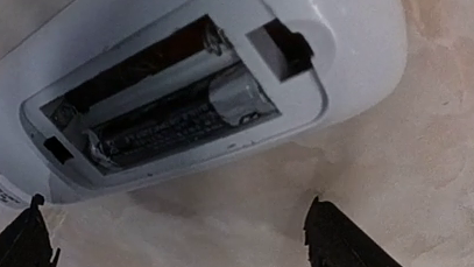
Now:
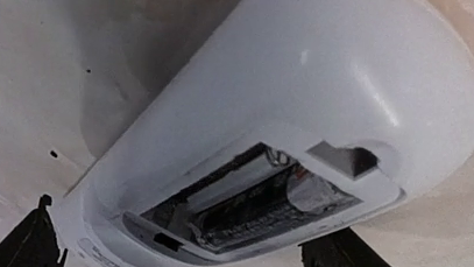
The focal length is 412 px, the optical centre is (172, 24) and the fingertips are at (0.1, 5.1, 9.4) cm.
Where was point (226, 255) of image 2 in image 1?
[115, 177]
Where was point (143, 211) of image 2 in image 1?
[47, 102]
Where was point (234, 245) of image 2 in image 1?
[130, 161]
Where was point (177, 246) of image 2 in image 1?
[65, 158]
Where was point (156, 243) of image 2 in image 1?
[45, 148]
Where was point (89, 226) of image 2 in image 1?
out of view
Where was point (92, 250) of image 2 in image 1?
out of view
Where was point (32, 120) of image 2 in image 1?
out of view
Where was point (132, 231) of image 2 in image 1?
[25, 127]
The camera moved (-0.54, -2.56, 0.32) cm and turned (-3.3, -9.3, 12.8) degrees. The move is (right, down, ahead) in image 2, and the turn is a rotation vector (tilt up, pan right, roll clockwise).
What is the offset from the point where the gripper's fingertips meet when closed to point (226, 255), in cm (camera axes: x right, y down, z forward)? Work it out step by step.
Same point in image 1: (115, 177)
Lens distortion: too large to triangulate
Estimated depth ≈ 8.6 cm
Right of the camera ≈ 1.3 cm
Down from the camera ≈ 5.5 cm
Offset = (right, down, depth) - fingertips = (1.3, 5.5, 8.6) - (0.1, 5.1, 9.4) = (1.2, 0.4, -0.8) cm
Between the fingers? yes
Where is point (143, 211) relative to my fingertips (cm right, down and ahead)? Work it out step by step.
Same point in image 1: (47, 102)
Lens distortion: too large to triangulate
Estimated depth ≈ 8.4 cm
Right of the camera ≈ -0.6 cm
Down from the camera ≈ 4.1 cm
Offset = (right, down, depth) - fingertips = (-0.6, 4.1, 8.4) - (0.1, 5.1, 9.4) = (-0.7, -1.0, -1.0) cm
Between the fingers? maybe
